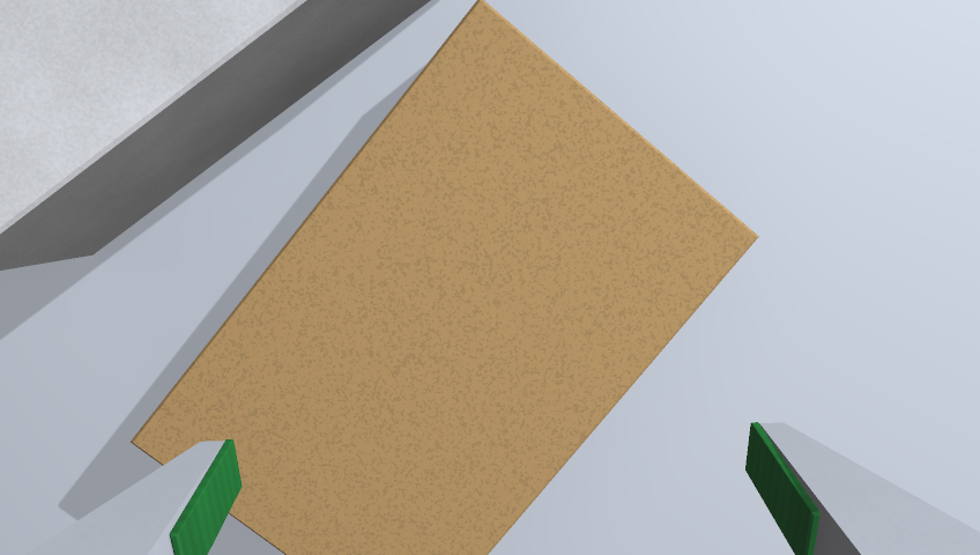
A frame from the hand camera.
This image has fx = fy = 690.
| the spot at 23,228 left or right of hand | left |
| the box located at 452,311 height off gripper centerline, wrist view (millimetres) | up 6 |
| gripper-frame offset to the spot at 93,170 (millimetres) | left 83, up 48 and forward 32 |
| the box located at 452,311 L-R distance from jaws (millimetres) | left 10 |
